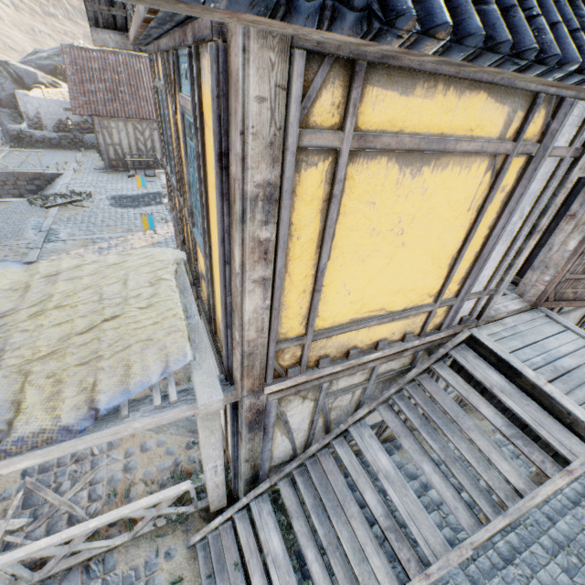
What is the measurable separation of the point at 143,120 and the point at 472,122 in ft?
68.1

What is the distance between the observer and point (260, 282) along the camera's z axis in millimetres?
2279

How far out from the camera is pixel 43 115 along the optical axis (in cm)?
2064

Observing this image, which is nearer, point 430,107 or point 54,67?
point 430,107

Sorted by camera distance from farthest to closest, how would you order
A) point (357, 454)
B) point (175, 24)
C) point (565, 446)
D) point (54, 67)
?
point (54, 67)
point (357, 454)
point (565, 446)
point (175, 24)

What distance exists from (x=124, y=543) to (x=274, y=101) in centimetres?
587

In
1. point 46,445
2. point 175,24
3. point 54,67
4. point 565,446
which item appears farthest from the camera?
point 54,67

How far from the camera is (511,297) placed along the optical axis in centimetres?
497

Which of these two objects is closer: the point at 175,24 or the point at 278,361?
the point at 175,24

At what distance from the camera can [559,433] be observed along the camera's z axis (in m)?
3.19

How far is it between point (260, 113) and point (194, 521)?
557 cm

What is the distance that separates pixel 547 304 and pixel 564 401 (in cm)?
219

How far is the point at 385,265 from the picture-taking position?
9.17ft

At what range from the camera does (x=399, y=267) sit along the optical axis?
9.53 feet

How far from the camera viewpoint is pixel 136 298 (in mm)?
3902

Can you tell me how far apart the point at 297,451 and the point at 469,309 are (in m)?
3.22

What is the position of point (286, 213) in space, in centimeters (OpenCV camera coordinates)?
(-4, -54, 199)

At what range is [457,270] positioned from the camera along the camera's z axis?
339 cm

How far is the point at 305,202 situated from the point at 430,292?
2.16 m

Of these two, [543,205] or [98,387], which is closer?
[98,387]

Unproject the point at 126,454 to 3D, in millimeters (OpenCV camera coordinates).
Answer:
(-2953, 2888, 5207)

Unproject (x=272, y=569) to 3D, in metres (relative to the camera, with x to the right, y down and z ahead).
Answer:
(-0.25, 3.47, 3.67)

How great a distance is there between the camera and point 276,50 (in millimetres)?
1474
